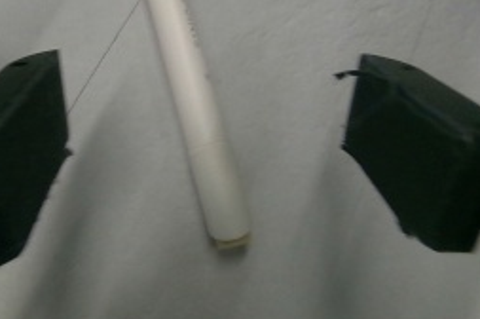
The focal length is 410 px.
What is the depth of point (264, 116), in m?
0.131
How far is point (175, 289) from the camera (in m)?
0.115
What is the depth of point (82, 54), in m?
0.132
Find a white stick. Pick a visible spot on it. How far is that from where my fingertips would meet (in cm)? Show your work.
Where the fingertips would meet: pixel (198, 100), depth ≈ 10.8 cm
White stick: pixel (211, 164), depth ≈ 11.5 cm
Ahead = object depth - fingertip depth = 11.5 - 10.8 = 0.7 cm
Right of the fingertips ≈ 0.4 cm
Down from the fingertips ≈ 1.8 cm
Distance = √(ahead² + right² + down²) = √(0.7² + 0.4² + 1.8²) = 2.0 cm
